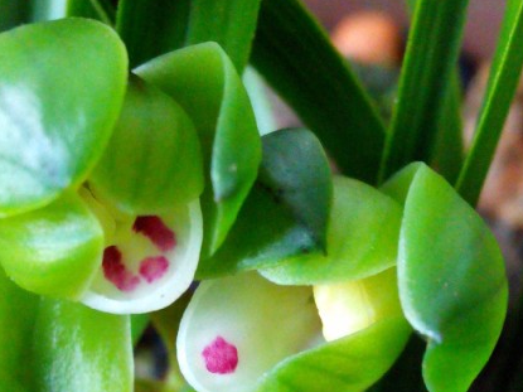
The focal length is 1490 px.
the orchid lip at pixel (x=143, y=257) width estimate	1.2 cm
